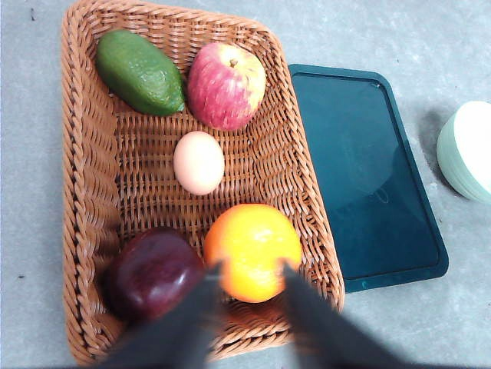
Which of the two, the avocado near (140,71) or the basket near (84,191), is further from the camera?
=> avocado
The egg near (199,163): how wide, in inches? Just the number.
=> 1.7
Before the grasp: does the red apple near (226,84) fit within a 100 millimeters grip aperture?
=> yes
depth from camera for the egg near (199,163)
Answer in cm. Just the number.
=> 29.1
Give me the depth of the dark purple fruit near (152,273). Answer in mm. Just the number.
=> 227
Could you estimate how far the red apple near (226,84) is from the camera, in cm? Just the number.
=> 29.4
